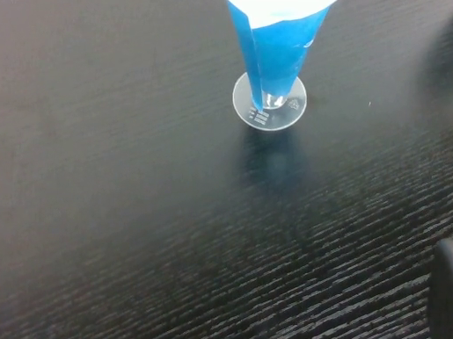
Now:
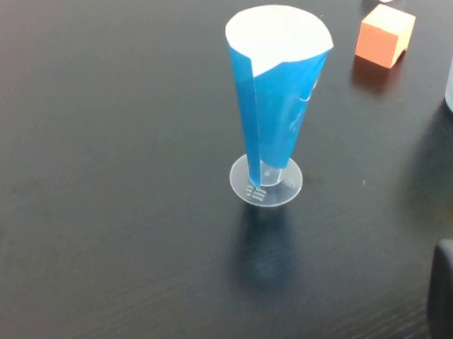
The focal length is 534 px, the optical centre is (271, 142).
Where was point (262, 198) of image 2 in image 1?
[265, 122]
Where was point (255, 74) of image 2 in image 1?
[253, 27]
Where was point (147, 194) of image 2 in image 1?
[150, 114]
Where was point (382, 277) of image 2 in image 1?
[377, 207]
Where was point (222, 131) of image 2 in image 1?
[226, 40]
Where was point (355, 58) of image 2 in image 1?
out of view
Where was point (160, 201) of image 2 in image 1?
[164, 122]
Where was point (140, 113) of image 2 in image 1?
[140, 17]
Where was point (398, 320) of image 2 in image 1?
[387, 250]
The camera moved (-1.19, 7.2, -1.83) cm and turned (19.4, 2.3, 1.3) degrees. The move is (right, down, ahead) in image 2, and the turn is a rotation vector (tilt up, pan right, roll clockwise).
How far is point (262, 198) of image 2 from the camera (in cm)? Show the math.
In image 1: (265, 122)
Lens distortion: small
Without the rotation = (265, 122) rotated by (-19.4, -2.3, -1.3) degrees = (244, 308)
Disparity in y = 308 - 198 = 110 px
Pixels from centre = 308 - 142 = 166 px
Depth = (focal length * move down - pixels from centre * move ahead) / disparity = (534 * 7.2 - 166 * (-1.83)) / 110 = (3844.8 - (-303.78)) / 110 = 4148.58 / 110 = 37.7 cm
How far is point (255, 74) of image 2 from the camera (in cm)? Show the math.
In image 1: (253, 27)
Lens distortion: small
Without the rotation = (253, 27) rotated by (-19.4, -2.3, -1.3) degrees = (231, 211)
Disparity in y = 211 - 74 = 137 px
Pixels from centre = 211 - 142 = 69 px
Depth = (focal length * move down - pixels from centre * move ahead) / disparity = (534 * 7.2 - 69 * (-1.83)) / 137 = (3844.8 - (-126.27)) / 137 = 3971.07 / 137 = 29.0 cm
